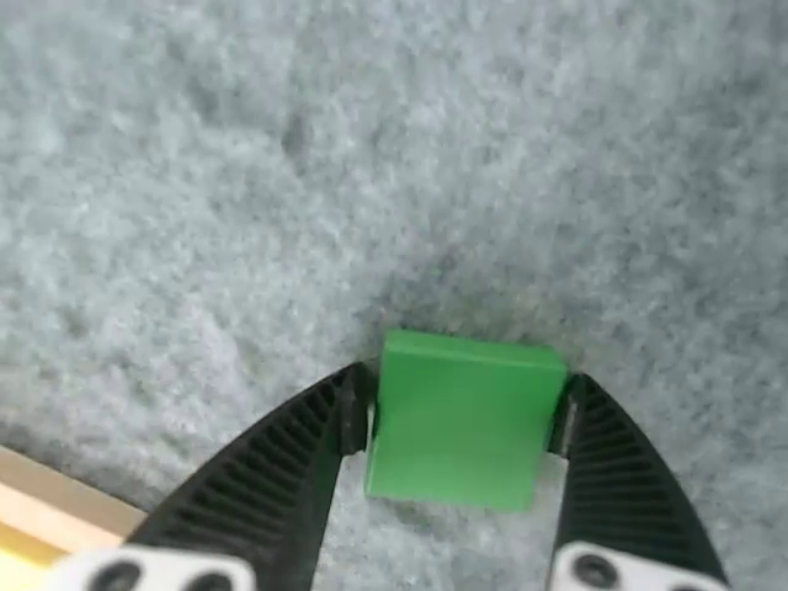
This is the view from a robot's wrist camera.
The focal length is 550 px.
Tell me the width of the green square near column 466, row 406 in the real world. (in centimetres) 3.6cm.
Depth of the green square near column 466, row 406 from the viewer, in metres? 0.112m.
